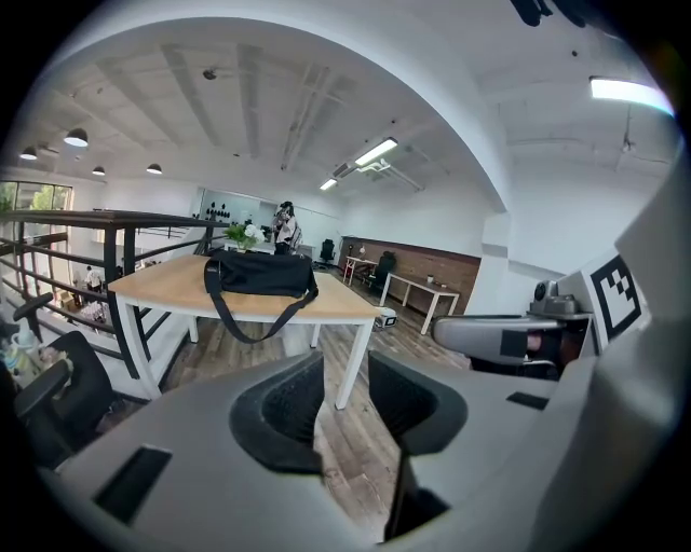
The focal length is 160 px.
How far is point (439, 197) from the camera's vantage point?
9.604ft

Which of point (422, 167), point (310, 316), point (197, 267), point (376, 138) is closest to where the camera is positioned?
point (310, 316)

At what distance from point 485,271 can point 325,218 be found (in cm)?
560.8

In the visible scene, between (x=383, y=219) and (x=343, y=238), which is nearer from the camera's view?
(x=383, y=219)

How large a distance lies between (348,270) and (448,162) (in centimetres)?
371.2

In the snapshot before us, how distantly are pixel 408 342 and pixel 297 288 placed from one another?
1902 mm

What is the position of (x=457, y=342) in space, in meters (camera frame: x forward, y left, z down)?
(0.112, -0.091, 0.056)

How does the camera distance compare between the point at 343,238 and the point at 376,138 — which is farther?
the point at 343,238

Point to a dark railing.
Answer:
(97, 217)

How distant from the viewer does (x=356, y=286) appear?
14.192 feet

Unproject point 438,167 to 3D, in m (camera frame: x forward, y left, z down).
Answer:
(2.588, -1.818, -2.078)

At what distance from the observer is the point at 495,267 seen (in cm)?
189.4

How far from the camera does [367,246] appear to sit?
16.551 ft

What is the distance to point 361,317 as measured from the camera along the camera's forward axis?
0.729m

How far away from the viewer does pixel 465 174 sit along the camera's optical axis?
94.13 inches

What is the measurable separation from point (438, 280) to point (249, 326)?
3180mm

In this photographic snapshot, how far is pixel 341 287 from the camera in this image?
1.094 metres

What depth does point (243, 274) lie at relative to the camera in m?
0.614
